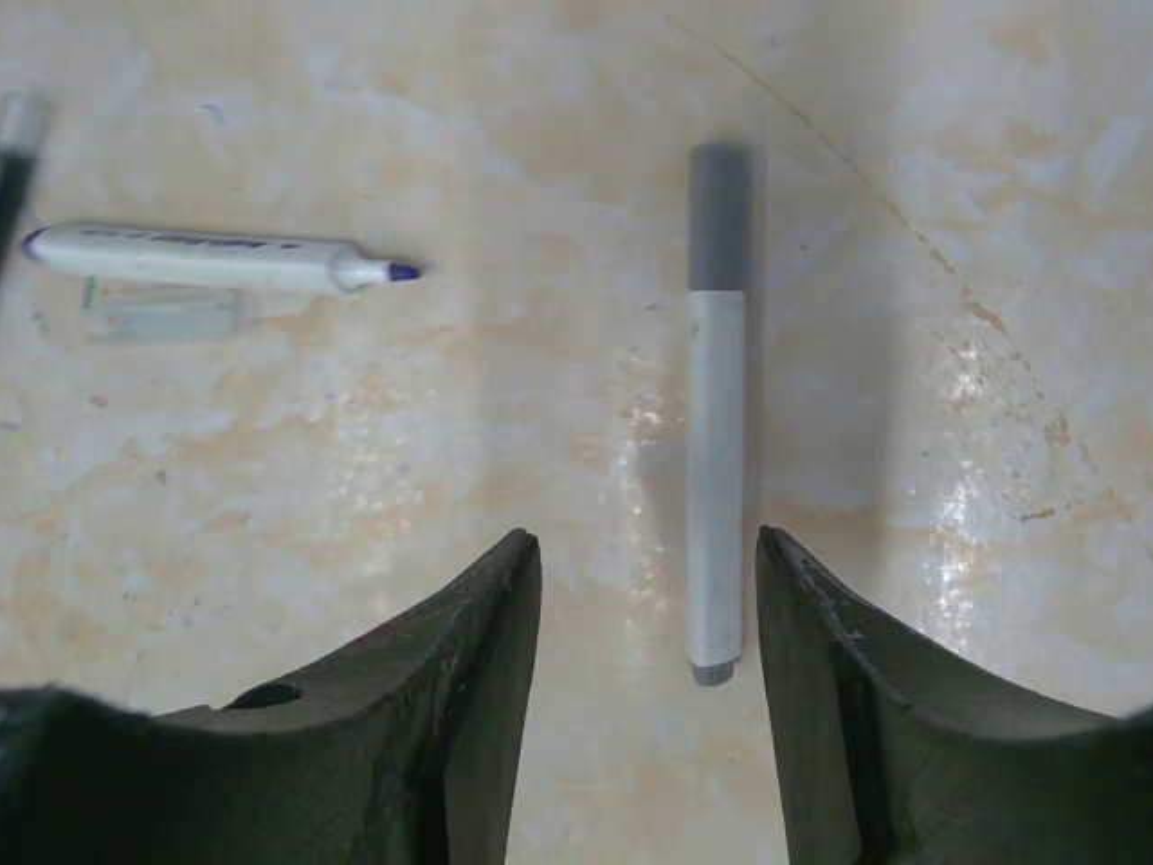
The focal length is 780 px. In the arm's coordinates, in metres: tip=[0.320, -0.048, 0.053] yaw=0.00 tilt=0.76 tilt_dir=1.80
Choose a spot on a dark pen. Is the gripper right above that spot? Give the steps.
Dark pen: pixel (20, 118)
Going straight down, the gripper lands at: (685, 505)
Offset right in the image: about -0.186 m
Offset up in the image: about 0.097 m
Image right, in the arm's axes = (cos(yaw), sin(yaw)) = (cos(0.00), sin(0.00)) = (1.000, 0.000)
Image up, in the arm's axes = (-sin(yaw), cos(yaw)) = (0.000, 1.000)
Move = offset right * image right + offset up * image up = -0.186 * (1.000, 0.000) + 0.097 * (0.000, 1.000) = (-0.186, 0.097) m
Goal = tip + move = (0.320, -0.048) + (-0.186, 0.097) = (0.134, 0.049) m
Length of the move = sqrt((-0.186)^2 + 0.097^2) = 0.210 m
Lined up (within 0.02 m)? 0.210 >= 0.02, so no
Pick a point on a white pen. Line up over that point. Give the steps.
White pen: pixel (89, 251)
Going straight down, the gripper lands at: (685, 505)
Offset right in the image: about -0.159 m
Offset up in the image: about 0.060 m
Image right, in the arm's axes = (cos(yaw), sin(yaw)) = (cos(0.00), sin(0.00)) = (1.000, 0.000)
Image up, in the arm's axes = (-sin(yaw), cos(yaw)) = (0.000, 1.000)
Move = offset right * image right + offset up * image up = -0.159 * (1.000, 0.000) + 0.060 * (0.000, 1.000) = (-0.159, 0.060) m
Goal = tip + move = (0.320, -0.048) + (-0.159, 0.060) = (0.161, 0.012) m
Length of the move = sqrt((-0.159)^2 + 0.060^2) = 0.170 m
Lined up to begin with (within 0.02 m)? 0.170 >= 0.02, so no
